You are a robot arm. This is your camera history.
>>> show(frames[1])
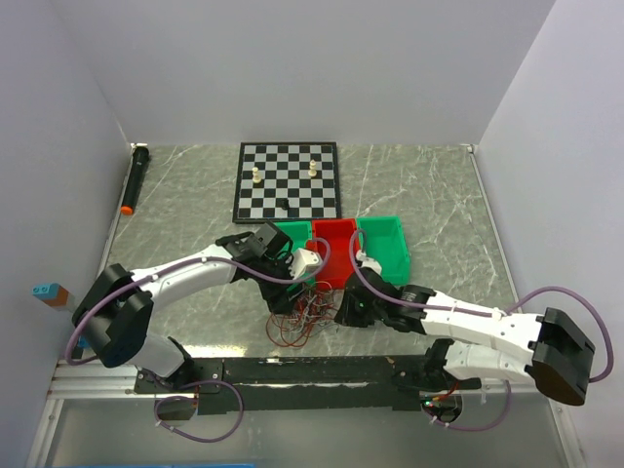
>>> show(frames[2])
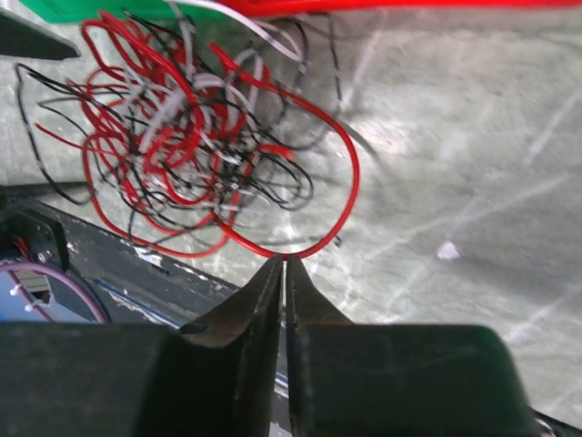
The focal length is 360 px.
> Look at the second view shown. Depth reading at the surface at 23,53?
~16.1 cm
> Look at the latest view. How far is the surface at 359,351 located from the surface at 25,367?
~3.0 cm
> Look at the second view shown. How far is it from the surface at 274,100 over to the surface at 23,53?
~11.6 cm
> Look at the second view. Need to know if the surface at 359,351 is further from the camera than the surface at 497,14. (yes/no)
no
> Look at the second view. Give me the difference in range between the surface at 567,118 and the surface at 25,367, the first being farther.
~9.5 cm
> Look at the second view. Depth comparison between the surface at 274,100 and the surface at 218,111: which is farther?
the surface at 274,100
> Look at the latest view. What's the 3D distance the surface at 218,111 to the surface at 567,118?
~13.1 cm
